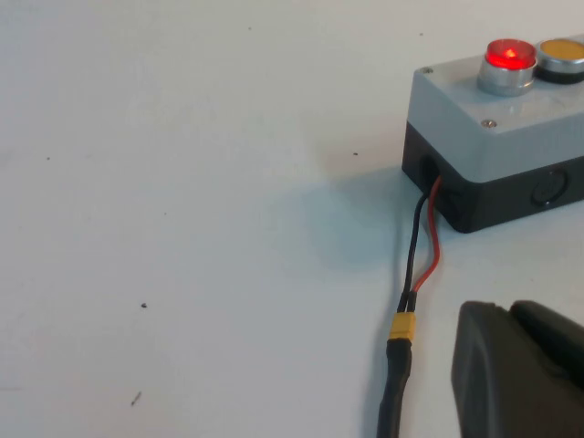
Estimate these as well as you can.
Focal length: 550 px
How do the surface at (181, 153) and the yellow connector located at (401, 325) compare, which is closer to the camera?
The yellow connector located at (401, 325)

From the camera, how far is the surface at (454, 207)? (Unit: mm)
306 millimeters

What's the camera's distance to the surface at (320, 291)? (Unit: mm)
283 millimeters

Is the surface at (409, 335) farther from the camera than the surface at (148, 271), or is it the other way around?
The surface at (148, 271)

What's the range from the camera to the surface at (575, 211)? (Unit: mm)
320 millimeters

Could you tell me how far apart the yellow connector located at (401, 325) and the surface at (320, 291) really are? (Unit: mm)
46 millimeters

Camera distance of the surface at (497, 192)? (Unit: mm)
294 millimeters

Judging from the image, how far is the surface at (497, 192) from the surface at (575, 211)? (Unit: mm)
60 millimeters

